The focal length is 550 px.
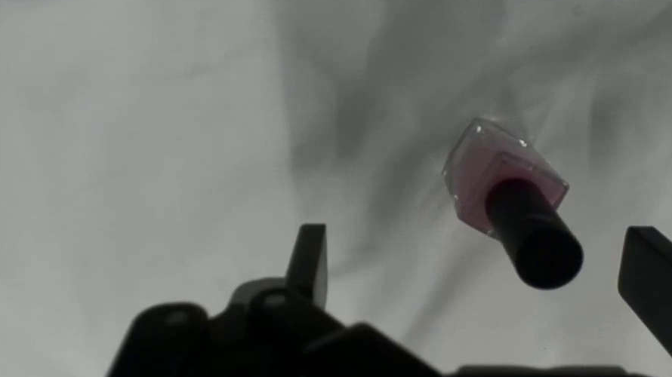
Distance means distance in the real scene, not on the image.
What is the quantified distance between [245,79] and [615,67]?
0.137 m

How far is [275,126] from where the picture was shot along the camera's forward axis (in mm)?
213

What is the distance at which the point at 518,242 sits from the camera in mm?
143

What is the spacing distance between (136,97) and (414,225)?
0.118 meters

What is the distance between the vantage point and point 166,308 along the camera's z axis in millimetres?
111

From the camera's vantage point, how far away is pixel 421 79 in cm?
20.2

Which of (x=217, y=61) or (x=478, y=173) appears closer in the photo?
(x=478, y=173)

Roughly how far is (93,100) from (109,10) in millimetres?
35

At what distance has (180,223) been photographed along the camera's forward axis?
231 mm

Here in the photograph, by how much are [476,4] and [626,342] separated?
162 millimetres

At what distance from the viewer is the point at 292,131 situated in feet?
0.700

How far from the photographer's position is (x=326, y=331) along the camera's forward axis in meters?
0.104

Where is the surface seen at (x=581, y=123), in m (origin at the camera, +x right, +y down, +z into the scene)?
(0.094, -0.025, 0.205)

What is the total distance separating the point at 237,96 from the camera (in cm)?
20.9

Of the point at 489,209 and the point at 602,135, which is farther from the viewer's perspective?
the point at 602,135

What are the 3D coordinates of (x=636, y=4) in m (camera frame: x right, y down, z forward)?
(0.106, -0.065, 0.188)

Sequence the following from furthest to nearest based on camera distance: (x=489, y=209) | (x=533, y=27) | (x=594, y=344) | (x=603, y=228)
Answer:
1. (x=594, y=344)
2. (x=603, y=228)
3. (x=533, y=27)
4. (x=489, y=209)

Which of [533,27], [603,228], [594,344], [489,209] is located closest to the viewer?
[489,209]

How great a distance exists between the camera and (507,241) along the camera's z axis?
150 mm

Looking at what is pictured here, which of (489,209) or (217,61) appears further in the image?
(217,61)

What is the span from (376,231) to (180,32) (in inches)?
4.20

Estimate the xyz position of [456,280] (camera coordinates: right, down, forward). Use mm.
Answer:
(51, 39, 233)

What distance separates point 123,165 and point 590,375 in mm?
185
